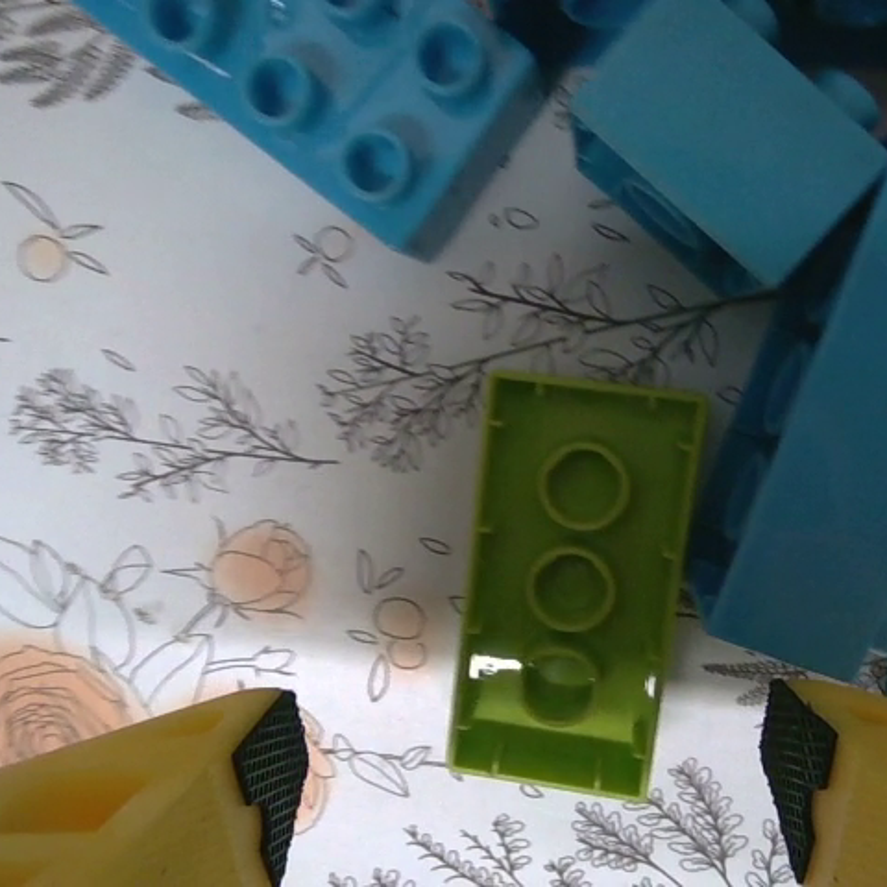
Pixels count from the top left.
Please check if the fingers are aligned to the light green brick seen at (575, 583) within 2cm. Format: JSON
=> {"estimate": true}
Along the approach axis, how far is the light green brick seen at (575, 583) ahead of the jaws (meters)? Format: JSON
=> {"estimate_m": 0.02}
